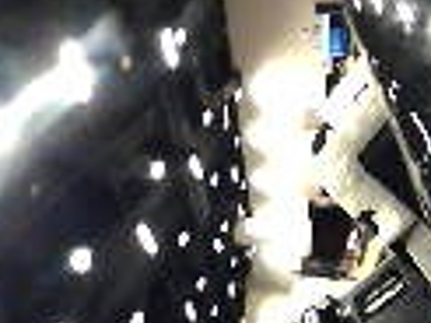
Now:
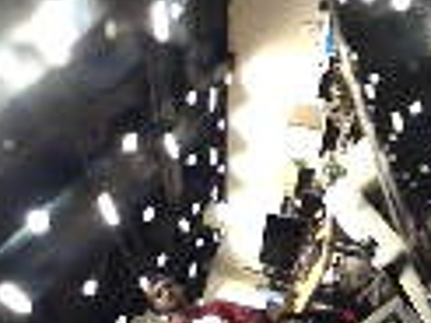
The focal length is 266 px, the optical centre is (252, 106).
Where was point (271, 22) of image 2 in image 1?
[270, 35]
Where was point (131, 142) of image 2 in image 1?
[158, 169]
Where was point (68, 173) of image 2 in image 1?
[102, 207]
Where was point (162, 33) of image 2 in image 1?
[172, 60]
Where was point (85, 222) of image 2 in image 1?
[126, 254]
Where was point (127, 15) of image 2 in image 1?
[140, 46]
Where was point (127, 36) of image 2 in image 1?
[141, 67]
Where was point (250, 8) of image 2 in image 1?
[247, 26]
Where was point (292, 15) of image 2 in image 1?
[291, 25]
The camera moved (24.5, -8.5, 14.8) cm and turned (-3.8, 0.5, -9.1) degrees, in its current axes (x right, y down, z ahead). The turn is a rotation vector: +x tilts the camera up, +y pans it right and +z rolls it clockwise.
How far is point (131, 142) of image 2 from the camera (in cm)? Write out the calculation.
Match in image 1: (158, 169)
Lens distortion: too large to triangulate
Depth ~ 401.2 cm
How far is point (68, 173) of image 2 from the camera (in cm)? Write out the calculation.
Match in image 1: (102, 207)
Lens distortion: too large to triangulate
Depth ~ 306.5 cm
